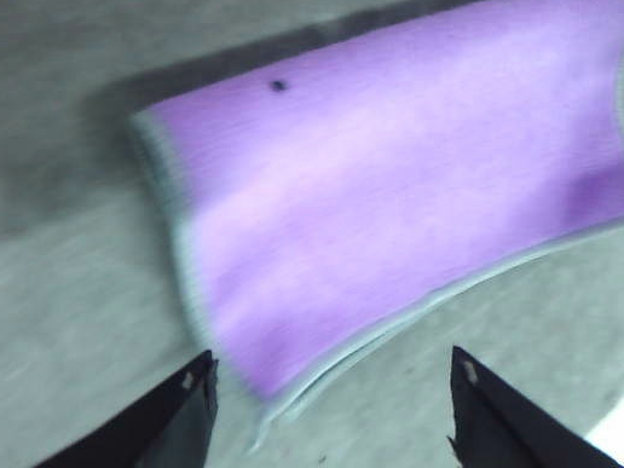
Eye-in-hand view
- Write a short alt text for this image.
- A purple cloth with pale grey-green edging lies on a grey surface below two dark gripper fingers.
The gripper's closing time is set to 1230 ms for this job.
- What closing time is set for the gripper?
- The gripper's closing time is set to 1230 ms.
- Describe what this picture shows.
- A slightly blurry view from a gripper camera shows a piece of fabric with a contrasting trim and a small dark spot, lying on a grey surface, with the open gripper fingers at the bottom of the frame.
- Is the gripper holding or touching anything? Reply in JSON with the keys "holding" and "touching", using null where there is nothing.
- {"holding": null, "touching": null}
- Give me the depth of the spot at pixel 316,33.
- 0.198 metres or so.
